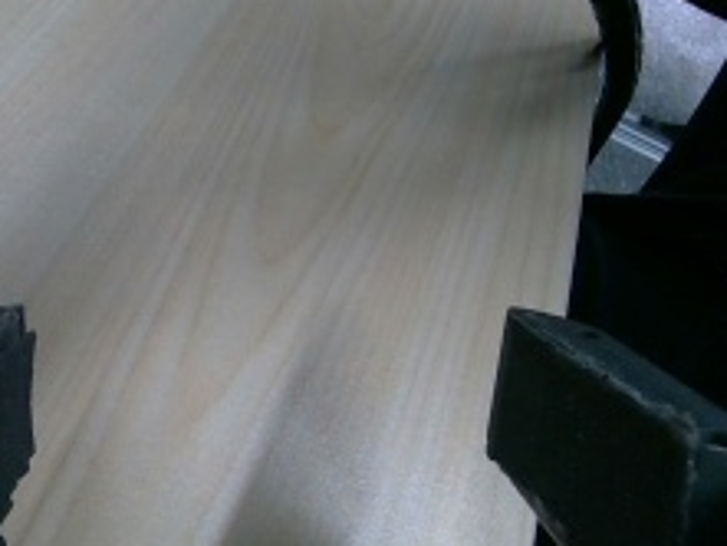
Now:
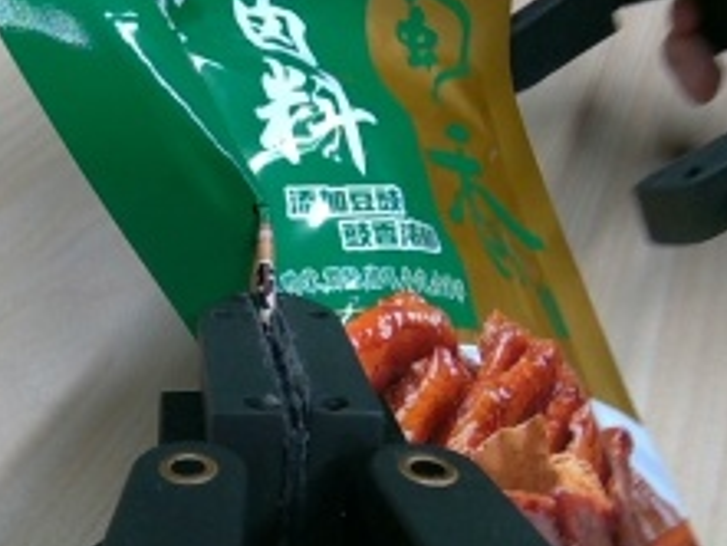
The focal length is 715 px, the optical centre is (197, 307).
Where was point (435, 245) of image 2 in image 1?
out of view
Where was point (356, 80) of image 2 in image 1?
out of view
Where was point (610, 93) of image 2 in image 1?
out of view
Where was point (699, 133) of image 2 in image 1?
out of view
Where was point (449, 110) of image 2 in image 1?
out of view
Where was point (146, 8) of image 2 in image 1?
out of view
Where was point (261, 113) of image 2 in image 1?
out of view
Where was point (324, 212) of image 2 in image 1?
out of view
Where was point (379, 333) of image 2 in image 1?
out of view
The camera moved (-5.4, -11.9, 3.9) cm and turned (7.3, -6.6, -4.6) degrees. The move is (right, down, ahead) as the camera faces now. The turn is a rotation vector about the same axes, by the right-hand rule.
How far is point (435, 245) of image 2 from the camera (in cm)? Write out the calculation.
In image 1: out of view, so can't triangulate
Estimated depth ≈ 13.9 cm
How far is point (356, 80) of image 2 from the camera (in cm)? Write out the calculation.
In image 1: out of view, so can't triangulate
Estimated depth ≈ 14.7 cm
